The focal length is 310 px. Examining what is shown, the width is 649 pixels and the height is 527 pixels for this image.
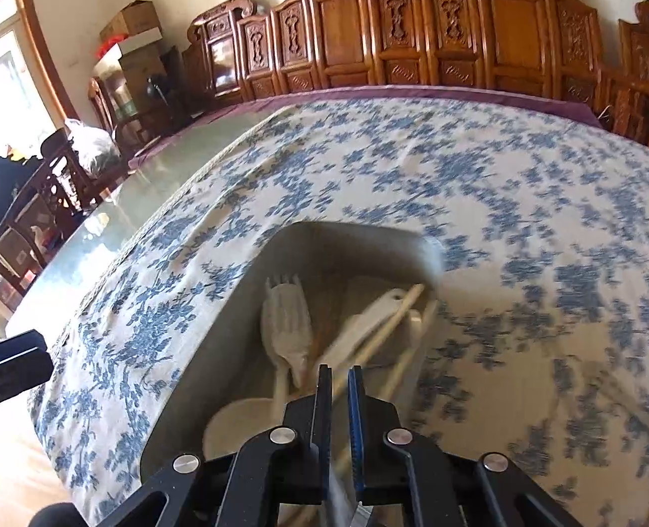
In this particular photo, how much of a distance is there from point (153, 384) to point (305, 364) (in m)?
0.14

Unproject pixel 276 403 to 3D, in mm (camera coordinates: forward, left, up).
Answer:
(170, 30, -83)

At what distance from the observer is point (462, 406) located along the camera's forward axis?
0.16 meters

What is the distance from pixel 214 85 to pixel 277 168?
1513mm

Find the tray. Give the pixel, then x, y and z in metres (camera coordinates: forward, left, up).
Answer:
[219,343], at (0.181, 0.067, -0.049)

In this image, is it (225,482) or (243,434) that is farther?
(243,434)

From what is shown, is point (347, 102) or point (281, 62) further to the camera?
point (281, 62)

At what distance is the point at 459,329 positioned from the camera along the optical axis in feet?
0.64

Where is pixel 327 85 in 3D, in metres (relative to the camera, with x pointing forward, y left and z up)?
(1.234, -0.006, 0.812)

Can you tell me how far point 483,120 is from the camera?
1.420ft

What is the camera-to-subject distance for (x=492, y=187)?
0.30 metres

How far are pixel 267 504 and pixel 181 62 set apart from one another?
7.076 feet

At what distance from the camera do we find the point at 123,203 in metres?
0.56

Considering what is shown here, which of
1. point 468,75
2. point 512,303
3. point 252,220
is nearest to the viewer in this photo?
point 512,303

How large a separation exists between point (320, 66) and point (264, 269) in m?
1.33

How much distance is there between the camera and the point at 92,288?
361 millimetres

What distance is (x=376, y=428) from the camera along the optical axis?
0.263 ft

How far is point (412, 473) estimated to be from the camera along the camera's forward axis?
0.06 m
